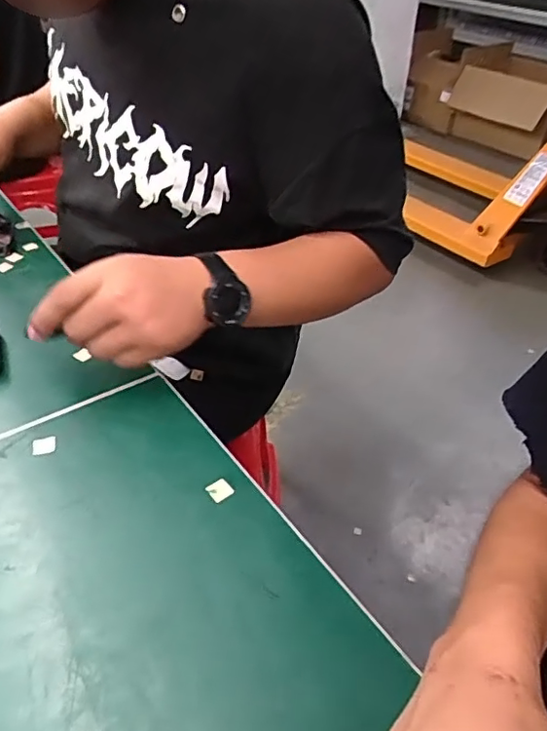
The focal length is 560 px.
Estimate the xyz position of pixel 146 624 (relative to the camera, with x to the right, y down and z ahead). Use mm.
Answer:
(-76, 154, 336)

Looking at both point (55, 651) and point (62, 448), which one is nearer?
point (55, 651)

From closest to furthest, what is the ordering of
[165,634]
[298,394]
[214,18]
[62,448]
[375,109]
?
1. [165,634]
2. [62,448]
3. [214,18]
4. [375,109]
5. [298,394]

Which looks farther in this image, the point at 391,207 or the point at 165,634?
the point at 391,207

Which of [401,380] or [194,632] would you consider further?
[401,380]

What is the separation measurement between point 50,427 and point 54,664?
0.186 metres

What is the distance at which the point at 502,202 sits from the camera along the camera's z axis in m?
1.949

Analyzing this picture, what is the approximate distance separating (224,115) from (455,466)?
3.431 ft

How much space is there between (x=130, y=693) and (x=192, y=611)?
2.17 inches

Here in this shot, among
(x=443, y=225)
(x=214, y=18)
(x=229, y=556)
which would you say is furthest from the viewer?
(x=443, y=225)

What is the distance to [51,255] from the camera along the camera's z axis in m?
0.664

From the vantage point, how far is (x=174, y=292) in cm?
45.9

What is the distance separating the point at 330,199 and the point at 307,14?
159 millimetres

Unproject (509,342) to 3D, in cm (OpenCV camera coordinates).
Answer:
(77.6, -7.5, 184.8)

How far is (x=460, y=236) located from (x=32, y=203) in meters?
1.437

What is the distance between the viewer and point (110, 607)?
1.120ft

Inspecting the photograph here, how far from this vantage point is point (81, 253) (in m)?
0.684

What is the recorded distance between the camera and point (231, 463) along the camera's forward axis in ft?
1.383

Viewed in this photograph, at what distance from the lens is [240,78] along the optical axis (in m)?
0.515

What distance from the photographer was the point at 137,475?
41.9 centimetres

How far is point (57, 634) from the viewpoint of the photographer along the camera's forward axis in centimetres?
32.2

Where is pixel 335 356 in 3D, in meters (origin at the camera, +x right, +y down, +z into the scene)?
(0.182, -0.027, 1.655)

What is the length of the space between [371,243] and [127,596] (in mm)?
403
